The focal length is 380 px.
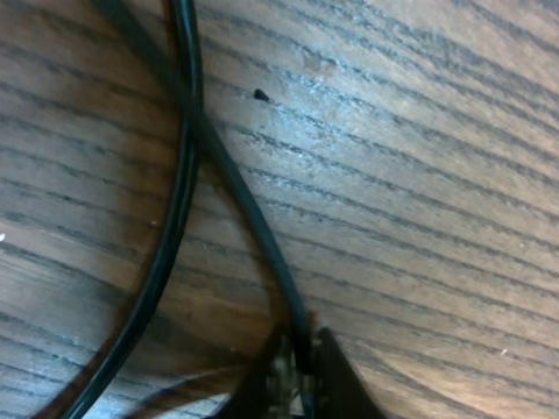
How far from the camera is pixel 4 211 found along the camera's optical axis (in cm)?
7.8

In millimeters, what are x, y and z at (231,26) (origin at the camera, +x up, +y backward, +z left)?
(38, -79, 10)

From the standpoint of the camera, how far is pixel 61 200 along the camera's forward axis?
8.0 centimetres

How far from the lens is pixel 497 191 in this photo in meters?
0.099

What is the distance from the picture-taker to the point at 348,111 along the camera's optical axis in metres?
0.087

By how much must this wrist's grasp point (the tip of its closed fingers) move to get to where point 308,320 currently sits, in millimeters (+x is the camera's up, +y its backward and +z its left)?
(6, -1, -2)

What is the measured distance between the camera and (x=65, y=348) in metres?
0.086

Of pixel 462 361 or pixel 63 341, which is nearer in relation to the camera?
pixel 63 341

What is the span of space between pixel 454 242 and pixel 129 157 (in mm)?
83

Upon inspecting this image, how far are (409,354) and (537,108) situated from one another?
76mm

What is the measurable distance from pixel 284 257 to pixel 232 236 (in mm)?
14

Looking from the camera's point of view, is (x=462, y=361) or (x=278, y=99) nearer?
(x=278, y=99)

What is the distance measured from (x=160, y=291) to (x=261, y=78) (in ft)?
0.172

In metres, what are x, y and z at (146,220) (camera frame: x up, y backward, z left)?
(-0.002, -0.084, 0.029)

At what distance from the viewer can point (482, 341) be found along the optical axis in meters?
0.109

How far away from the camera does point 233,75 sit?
81 mm

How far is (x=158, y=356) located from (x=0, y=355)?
0.032 m

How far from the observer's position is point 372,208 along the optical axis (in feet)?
0.306

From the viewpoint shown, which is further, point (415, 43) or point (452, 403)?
point (452, 403)

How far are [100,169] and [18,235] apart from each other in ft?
0.069

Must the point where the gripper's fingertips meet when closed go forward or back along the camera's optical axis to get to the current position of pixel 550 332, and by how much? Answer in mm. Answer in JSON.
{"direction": "forward", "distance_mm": 19}

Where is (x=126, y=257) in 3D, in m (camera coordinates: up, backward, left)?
(-0.011, -0.085, 0.033)

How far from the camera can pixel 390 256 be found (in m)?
0.097

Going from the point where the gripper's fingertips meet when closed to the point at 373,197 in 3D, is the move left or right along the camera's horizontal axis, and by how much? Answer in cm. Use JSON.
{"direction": "right", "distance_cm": 1.7}

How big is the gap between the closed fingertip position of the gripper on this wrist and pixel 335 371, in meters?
0.028
